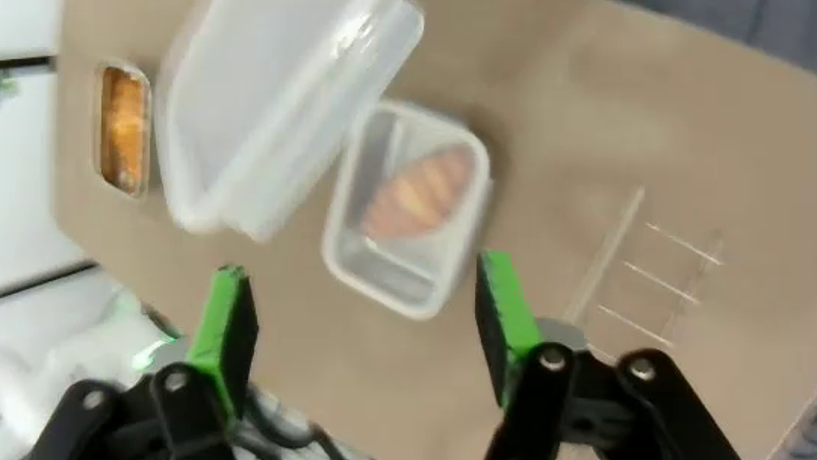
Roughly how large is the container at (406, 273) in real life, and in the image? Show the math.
Physical span ≈ 20.4 cm
Edge pixels: (380, 301), (434, 112)
Span in pixels = sqrt((434 - 380)^2 + (301 - 112)^2) = 197 px
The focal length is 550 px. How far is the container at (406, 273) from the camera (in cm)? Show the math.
Distance from the camera = focal length * physical span / span in pixels = 550 * 20.4 / 197 = 57.0 cm
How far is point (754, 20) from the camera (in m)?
1.042
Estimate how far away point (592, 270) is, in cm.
46.8
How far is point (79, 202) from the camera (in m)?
0.930
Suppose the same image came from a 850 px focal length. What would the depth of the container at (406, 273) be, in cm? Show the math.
Distance from the camera = focal length * physical span / span in pixels = 850 * 20.4 / 197 = 88.0 cm
